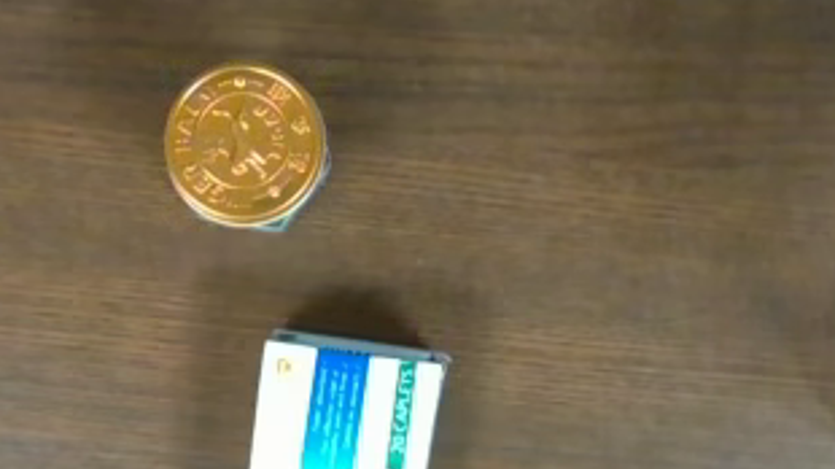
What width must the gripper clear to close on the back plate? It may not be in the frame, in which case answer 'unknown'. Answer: unknown
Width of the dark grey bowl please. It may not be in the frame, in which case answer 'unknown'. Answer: unknown
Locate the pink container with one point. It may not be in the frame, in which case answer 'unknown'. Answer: unknown
